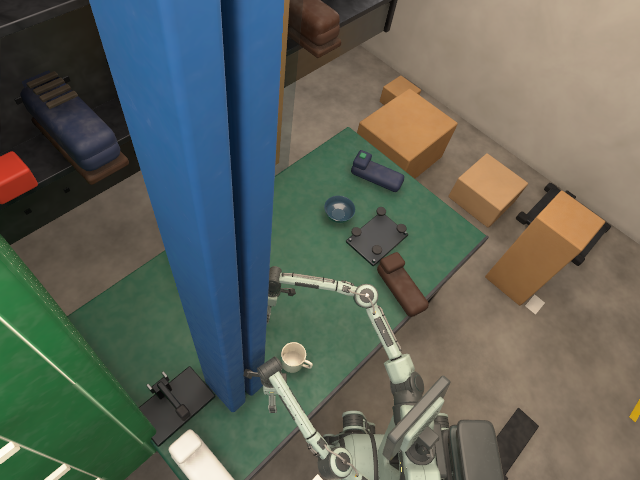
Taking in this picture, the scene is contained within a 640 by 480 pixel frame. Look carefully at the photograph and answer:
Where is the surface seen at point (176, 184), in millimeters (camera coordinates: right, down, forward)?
(-210, -81, 713)

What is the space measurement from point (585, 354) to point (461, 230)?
4.259 ft

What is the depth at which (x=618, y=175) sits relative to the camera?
327.6cm

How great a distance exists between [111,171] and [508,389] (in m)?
2.382

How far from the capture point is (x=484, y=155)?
344.1cm

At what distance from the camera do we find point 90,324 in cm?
195.0

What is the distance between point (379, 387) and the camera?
2707 mm

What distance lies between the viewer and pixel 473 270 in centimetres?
318.2

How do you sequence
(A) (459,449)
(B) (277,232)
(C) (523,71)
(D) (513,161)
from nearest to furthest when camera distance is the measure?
(A) (459,449) → (B) (277,232) → (C) (523,71) → (D) (513,161)

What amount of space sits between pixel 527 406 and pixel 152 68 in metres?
2.826

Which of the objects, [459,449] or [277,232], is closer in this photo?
[459,449]

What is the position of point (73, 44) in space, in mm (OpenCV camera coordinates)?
(-812, -644, 1605)

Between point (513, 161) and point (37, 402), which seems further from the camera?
point (513, 161)

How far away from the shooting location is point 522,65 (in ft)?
10.888

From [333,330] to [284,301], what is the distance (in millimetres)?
244

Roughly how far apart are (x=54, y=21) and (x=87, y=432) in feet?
4.020

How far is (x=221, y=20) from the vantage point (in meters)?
0.509

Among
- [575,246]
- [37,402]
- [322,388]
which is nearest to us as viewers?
[37,402]

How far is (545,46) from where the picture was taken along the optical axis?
3.134 meters

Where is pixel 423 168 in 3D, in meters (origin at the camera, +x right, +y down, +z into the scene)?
(0.744, -0.514, 3.503)

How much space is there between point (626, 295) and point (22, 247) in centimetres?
382.4

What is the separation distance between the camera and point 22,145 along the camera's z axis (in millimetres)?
1703

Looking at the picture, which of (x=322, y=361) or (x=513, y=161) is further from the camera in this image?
(x=513, y=161)
